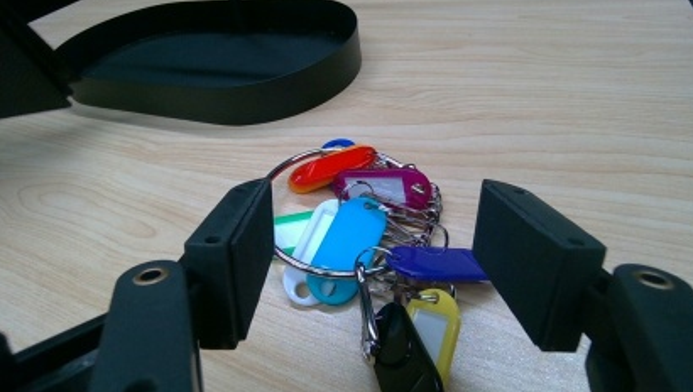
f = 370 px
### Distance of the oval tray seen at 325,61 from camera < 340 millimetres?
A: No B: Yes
B

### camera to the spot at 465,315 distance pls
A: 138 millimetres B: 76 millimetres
A

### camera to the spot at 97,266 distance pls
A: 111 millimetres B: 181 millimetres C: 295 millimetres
B

